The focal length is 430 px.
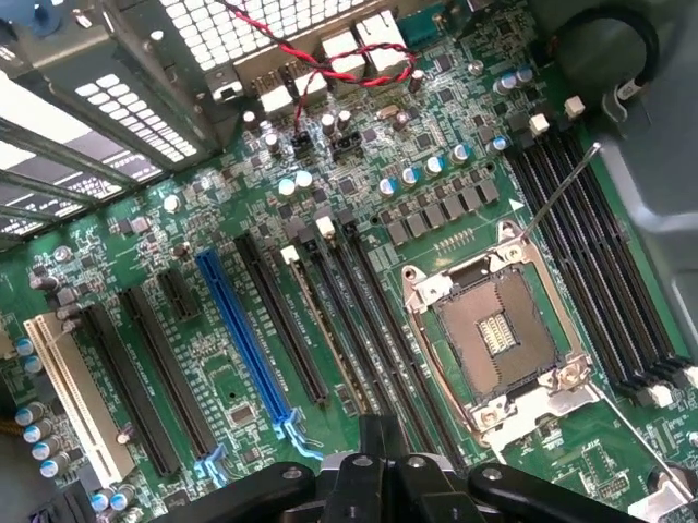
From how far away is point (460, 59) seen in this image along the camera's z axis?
0.732 feet

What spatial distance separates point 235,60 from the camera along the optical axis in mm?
181

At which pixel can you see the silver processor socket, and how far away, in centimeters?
(497, 332), 22.3 centimeters

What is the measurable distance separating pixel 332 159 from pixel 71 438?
190 mm

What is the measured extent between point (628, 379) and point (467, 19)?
201mm

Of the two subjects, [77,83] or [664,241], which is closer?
[77,83]

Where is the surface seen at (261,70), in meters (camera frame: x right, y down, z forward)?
(-0.040, -0.090, 0.195)

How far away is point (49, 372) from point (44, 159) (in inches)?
3.93

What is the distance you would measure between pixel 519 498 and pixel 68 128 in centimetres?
16.8

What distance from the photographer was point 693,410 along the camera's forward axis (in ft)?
0.75

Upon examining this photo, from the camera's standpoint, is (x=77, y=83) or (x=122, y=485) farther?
(x=122, y=485)

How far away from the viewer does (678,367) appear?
0.21 meters

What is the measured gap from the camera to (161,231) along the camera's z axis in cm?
21.4

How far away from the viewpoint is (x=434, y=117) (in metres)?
0.22

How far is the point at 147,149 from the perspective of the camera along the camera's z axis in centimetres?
17.6

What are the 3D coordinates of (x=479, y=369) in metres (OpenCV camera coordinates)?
(0.068, 0.053, 0.221)

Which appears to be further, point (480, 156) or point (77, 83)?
point (480, 156)

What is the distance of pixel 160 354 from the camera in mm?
207
